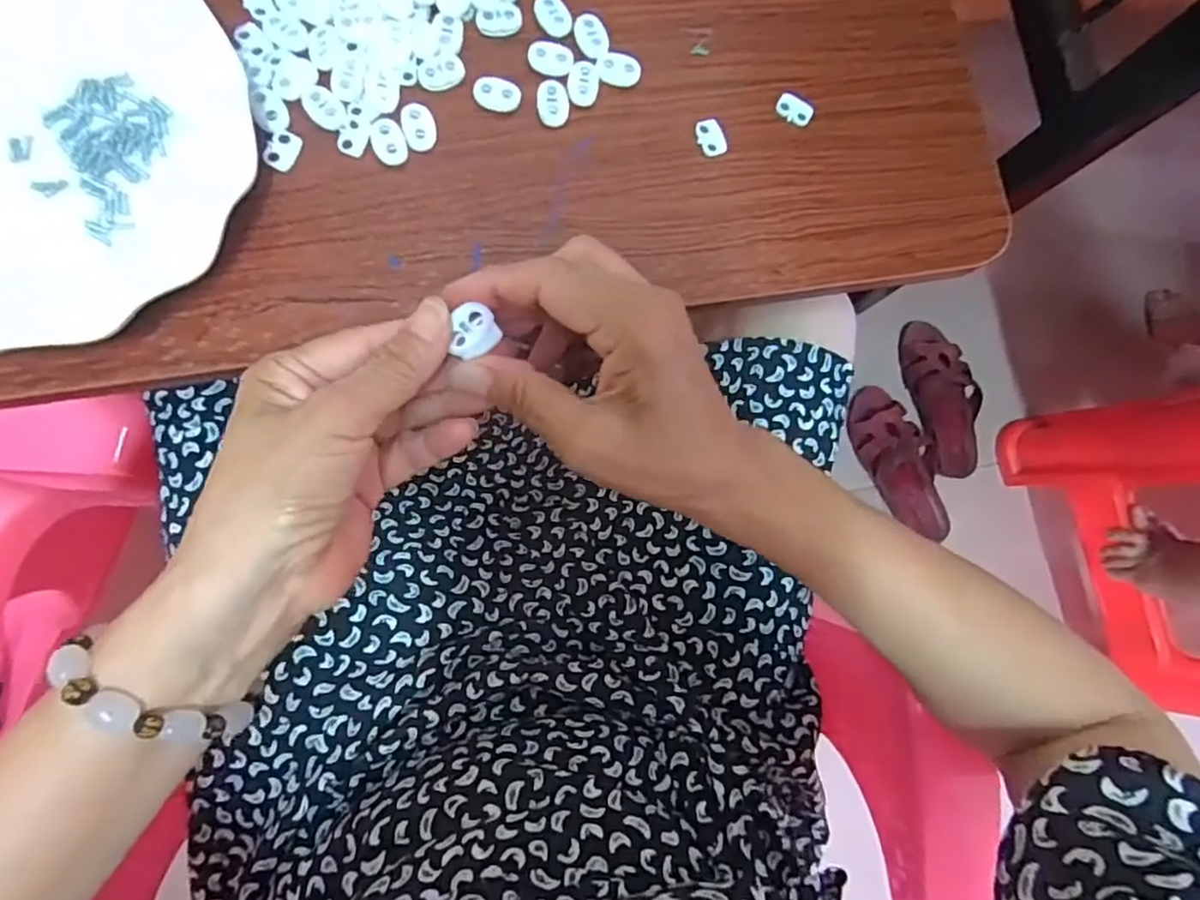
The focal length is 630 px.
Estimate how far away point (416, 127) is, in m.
0.304
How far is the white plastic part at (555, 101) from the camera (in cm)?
31.6
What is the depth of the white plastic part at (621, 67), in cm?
32.2
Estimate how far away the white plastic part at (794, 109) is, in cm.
33.4
